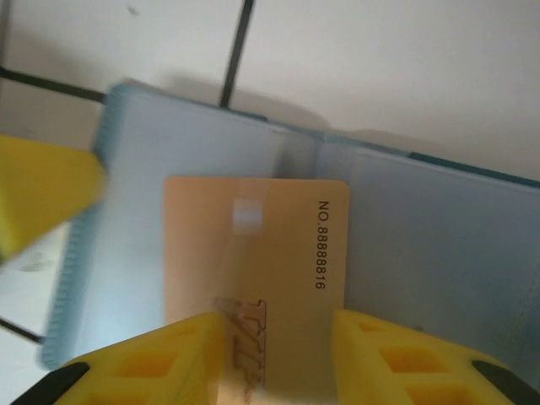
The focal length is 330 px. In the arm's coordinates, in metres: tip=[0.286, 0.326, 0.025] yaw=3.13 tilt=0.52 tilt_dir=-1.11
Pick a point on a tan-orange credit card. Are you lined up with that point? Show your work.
Tan-orange credit card: at (256, 246)
Spot straight below the gripper: (279, 326)
Gap right in the picture: about -0.006 m
Gap up in the picture: about 0.023 m
Picture right, in the arm's axes = (cos(yaw), sin(yaw)) = (cos(3.13), sin(3.13)) = (-1.000, 0.012)
Picture up, in the arm's axes = (-sin(yaw), cos(yaw)) = (-0.012, -1.000)
Move = gap right * picture right + gap up * picture up = -0.006 * (-1.000, 0.012) + 0.023 * (-0.012, -1.000) = (0.006, -0.023) m
New position = tip + move = (0.286, 0.326) + (0.006, -0.023) = (0.292, 0.303) m
Distance to move = sqrt(0.006^2 + (-0.023)^2) = 0.024 m
Lined up (within 0.02 m)? 0.024 >= 0.02, so no
